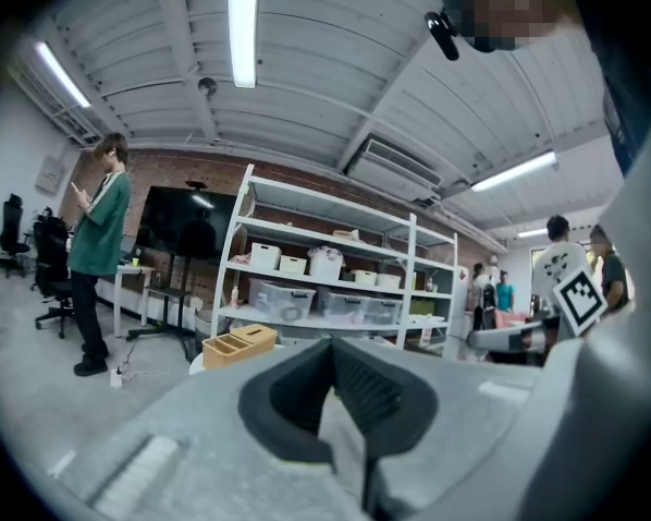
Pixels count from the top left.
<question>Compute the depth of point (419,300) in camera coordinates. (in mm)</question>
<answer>2189 mm from the camera.</answer>
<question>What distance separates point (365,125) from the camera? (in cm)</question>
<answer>142.7 cm, roughly.</answer>
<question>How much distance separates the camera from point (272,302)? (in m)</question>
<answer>About 1.305 m.</answer>
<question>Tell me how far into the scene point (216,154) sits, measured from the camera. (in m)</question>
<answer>Depth: 1.803 m.</answer>
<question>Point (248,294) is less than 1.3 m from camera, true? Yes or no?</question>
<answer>No.</answer>
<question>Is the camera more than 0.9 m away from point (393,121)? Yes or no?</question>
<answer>Yes.</answer>
